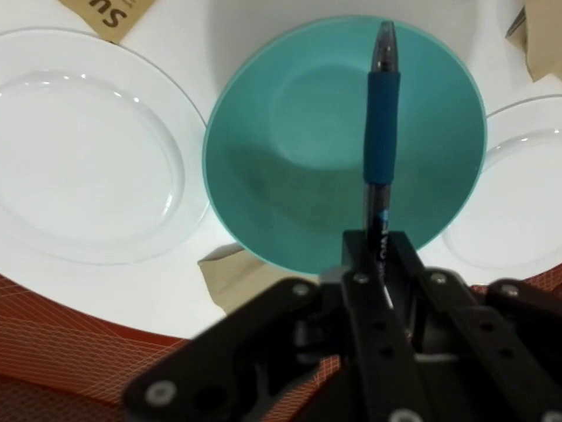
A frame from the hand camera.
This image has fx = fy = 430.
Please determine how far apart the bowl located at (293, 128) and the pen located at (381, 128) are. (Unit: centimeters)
Approx. 16.4 centimeters.
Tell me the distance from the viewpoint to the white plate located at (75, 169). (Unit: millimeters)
Approx. 309 millimeters.
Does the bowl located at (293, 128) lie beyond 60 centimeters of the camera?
Nope.
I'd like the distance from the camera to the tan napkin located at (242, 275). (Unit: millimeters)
Approx. 380 millimeters.
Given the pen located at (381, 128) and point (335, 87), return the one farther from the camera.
Point (335, 87).
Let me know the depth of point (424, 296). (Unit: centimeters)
Approx. 11.9 centimeters.
